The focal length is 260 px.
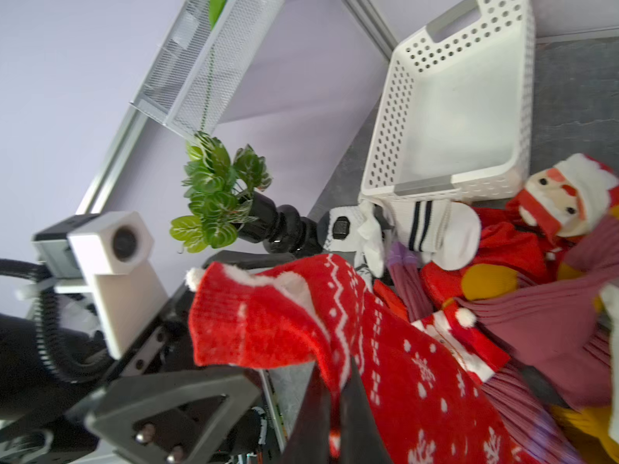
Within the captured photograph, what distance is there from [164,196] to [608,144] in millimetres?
692

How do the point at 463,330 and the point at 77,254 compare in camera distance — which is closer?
the point at 77,254

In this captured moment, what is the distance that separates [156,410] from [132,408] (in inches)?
0.41

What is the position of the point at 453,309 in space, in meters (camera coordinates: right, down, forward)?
(0.166, 0.082, 0.286)

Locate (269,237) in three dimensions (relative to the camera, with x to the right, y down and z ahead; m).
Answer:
(-0.075, 0.008, 0.511)

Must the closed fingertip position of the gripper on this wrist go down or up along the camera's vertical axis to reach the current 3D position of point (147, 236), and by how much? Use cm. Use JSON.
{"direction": "up", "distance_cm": 4.6}

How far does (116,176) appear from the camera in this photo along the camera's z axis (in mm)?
494

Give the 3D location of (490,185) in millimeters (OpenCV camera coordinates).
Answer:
(213, -51, 286)

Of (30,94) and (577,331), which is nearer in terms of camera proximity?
(577,331)

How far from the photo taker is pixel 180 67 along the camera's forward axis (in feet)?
1.523

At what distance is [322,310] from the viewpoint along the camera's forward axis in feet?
0.301

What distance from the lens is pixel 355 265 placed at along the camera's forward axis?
1.484 ft

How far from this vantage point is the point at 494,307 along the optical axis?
0.244 m

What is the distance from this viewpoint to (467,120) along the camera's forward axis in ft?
1.253

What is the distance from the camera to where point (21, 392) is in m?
0.165

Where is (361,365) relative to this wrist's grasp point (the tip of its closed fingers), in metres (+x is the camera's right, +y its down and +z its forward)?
(0.011, -0.003, -0.001)

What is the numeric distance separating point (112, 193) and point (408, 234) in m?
0.535

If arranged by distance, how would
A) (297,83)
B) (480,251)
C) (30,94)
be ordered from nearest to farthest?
(480,251)
(30,94)
(297,83)

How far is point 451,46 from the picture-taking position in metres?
0.398

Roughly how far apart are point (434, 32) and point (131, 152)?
570 millimetres

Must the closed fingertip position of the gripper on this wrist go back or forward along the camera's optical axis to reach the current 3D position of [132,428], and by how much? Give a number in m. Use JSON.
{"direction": "forward", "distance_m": 0.045}

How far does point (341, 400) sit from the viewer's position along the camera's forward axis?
72 millimetres

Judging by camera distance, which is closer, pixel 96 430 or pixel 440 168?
pixel 96 430

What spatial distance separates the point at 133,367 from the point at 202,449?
0.205 feet

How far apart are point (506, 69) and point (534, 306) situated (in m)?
0.332

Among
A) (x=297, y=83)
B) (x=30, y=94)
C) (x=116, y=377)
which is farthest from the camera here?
(x=297, y=83)

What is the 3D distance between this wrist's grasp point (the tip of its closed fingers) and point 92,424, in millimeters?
124
